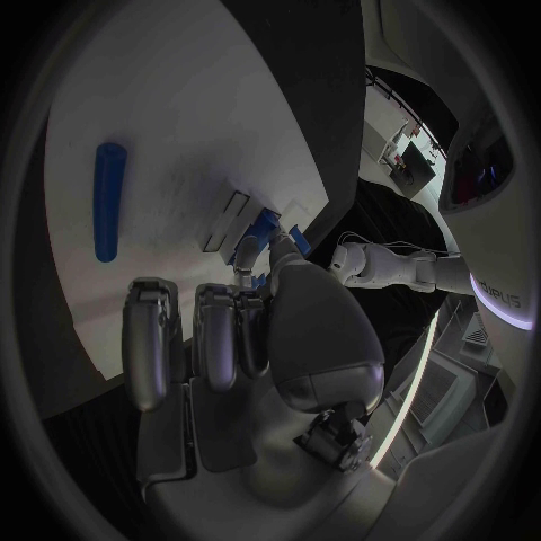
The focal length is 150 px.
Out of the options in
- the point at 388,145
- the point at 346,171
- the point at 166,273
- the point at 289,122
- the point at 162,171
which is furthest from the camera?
the point at 388,145

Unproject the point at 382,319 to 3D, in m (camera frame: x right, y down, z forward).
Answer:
(0.867, 0.296, 0.916)

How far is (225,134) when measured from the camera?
80 mm

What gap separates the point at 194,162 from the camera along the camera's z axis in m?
0.079

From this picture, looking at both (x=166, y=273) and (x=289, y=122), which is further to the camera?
(x=166, y=273)

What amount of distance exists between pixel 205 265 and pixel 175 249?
2.16 inches

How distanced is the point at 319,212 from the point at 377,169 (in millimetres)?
1522

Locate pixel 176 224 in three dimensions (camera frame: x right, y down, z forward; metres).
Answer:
(-0.068, -0.027, 0.102)

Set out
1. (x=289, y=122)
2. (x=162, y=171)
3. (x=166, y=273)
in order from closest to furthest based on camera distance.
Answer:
1. (x=162, y=171)
2. (x=289, y=122)
3. (x=166, y=273)

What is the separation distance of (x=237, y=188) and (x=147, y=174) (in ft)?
0.208

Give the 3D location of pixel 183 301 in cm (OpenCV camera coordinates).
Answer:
(-10.3, 3.1, 17.1)

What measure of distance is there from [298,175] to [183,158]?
0.135 meters

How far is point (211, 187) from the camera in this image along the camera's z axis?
102 millimetres

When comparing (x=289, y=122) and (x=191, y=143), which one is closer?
(x=191, y=143)

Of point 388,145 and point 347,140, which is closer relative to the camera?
point 347,140

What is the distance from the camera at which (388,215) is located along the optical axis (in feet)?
3.547

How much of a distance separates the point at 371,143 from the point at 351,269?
1.478 m

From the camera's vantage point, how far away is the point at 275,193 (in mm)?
163

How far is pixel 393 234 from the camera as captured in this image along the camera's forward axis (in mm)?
1106

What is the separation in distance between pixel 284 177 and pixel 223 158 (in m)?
0.081

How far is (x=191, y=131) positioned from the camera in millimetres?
64

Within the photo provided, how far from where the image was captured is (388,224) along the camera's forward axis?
111.1 cm

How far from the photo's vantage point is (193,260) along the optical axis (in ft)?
0.486
